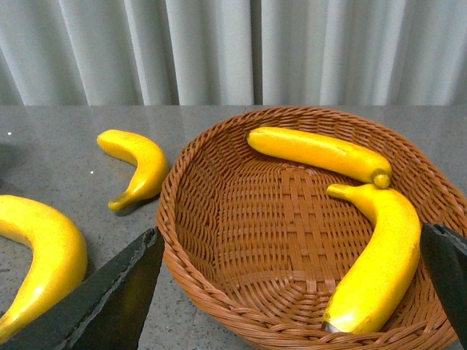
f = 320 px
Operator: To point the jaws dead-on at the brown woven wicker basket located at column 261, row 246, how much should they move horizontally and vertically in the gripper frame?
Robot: Left: 0.3 cm and down: 14.5 cm.
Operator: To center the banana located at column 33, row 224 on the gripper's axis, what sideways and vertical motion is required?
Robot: Left: 21.4 cm and down: 12.5 cm.
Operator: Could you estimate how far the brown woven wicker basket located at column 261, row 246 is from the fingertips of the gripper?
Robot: Around 20.1 cm.
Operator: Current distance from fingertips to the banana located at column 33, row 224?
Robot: Around 28.8 cm.
